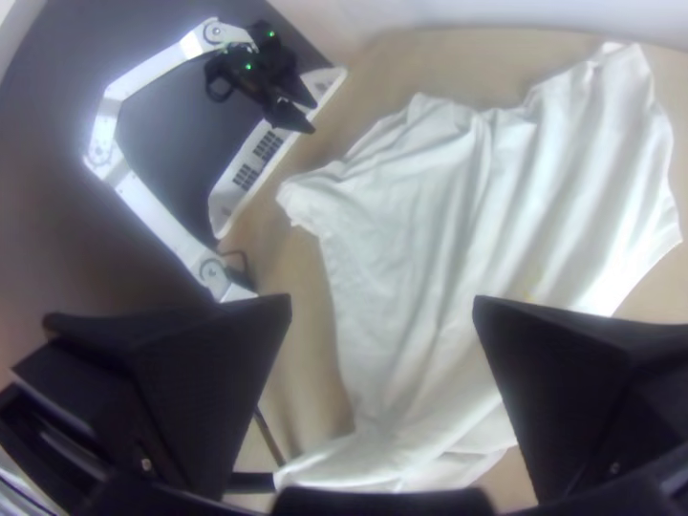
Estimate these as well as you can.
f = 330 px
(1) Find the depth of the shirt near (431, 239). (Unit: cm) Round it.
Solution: 37cm
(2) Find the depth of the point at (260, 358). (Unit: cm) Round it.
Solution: 9cm
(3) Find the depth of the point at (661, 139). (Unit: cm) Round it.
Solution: 20cm
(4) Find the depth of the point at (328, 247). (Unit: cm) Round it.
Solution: 50cm
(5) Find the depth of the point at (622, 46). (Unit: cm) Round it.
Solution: 26cm
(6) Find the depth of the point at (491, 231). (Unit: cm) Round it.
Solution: 29cm
